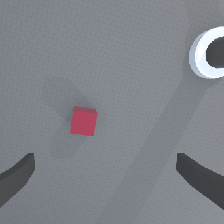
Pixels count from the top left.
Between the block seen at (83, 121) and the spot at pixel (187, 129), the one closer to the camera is the block seen at (83, 121).
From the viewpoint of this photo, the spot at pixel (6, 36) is 25.4 cm away.
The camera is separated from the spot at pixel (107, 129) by 32.4 cm.
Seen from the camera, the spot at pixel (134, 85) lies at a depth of 31.5 cm.
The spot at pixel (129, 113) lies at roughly 32.5 cm from the camera.
